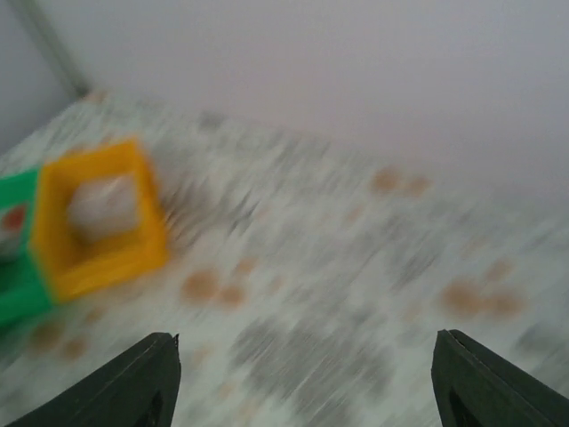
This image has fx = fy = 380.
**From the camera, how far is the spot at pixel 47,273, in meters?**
Approx. 0.404 m

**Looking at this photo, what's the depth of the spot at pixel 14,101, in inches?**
Approx. 27.0 in

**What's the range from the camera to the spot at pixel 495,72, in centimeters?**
Approx. 36.1 cm

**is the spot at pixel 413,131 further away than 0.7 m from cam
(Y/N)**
N

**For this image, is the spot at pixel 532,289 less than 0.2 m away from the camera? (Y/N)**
N

